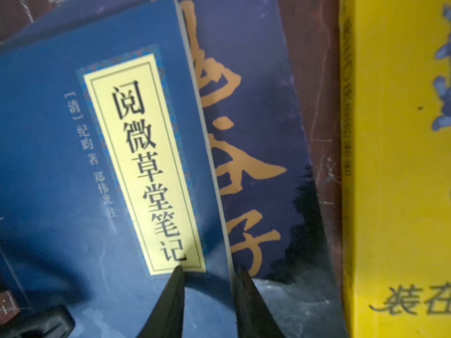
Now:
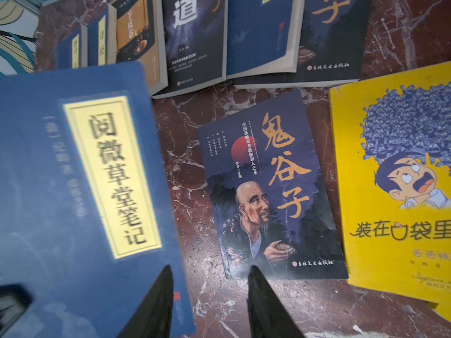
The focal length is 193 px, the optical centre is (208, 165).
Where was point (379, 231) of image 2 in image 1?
[438, 305]
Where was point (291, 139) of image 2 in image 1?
[232, 80]
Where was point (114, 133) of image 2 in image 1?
moved
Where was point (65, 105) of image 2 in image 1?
moved
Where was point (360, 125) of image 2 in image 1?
[443, 14]
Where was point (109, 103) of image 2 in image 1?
moved
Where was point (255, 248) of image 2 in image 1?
hidden
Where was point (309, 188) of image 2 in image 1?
[280, 214]
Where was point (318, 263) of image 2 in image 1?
out of view
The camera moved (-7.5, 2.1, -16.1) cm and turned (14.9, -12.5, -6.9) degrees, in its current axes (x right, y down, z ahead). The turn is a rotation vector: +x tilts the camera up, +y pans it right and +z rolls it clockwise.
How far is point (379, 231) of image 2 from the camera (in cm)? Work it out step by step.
Match in image 1: (438, 305)
Lens distortion: small, but non-square pixels can throw off triangulation
Depth by eye: about 20.3 cm
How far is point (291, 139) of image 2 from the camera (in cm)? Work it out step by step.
Match in image 1: (232, 80)
Lens distortion: small, but non-square pixels can throw off triangulation
Depth by eye: about 24.0 cm
